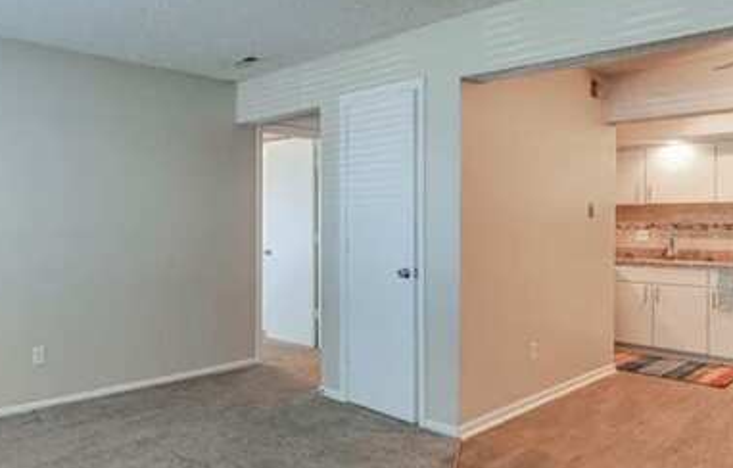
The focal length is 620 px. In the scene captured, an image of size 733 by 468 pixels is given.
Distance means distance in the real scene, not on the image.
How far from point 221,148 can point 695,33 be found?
11.8 feet

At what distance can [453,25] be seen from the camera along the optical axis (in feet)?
11.9

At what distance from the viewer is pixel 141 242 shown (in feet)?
15.3

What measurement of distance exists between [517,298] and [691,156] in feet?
9.90

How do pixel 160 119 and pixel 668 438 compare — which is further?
pixel 160 119

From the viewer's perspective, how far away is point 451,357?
146 inches

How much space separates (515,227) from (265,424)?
2.04 m

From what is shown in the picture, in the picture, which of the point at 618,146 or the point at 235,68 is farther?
the point at 618,146

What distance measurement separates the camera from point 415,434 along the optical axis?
12.2 ft

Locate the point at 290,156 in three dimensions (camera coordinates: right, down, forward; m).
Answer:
(-0.81, -0.83, 6.53)

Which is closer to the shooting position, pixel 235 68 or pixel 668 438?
pixel 668 438

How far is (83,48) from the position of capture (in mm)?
4194

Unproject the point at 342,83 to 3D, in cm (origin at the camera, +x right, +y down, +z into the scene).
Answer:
(-17, -107, 434)

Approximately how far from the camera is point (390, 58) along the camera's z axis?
13.1ft

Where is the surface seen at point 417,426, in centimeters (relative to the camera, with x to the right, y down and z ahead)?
(31, 119, 385)

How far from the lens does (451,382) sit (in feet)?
12.2

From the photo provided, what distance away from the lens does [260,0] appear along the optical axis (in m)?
3.28

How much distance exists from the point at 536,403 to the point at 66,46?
13.3ft

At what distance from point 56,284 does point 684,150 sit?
560cm

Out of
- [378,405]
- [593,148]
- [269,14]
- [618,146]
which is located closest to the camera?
[269,14]

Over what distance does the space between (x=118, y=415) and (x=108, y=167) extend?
1.74 metres

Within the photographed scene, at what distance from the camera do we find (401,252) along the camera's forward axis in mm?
3955

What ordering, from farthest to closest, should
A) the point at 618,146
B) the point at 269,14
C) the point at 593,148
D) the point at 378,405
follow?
1. the point at 618,146
2. the point at 593,148
3. the point at 378,405
4. the point at 269,14
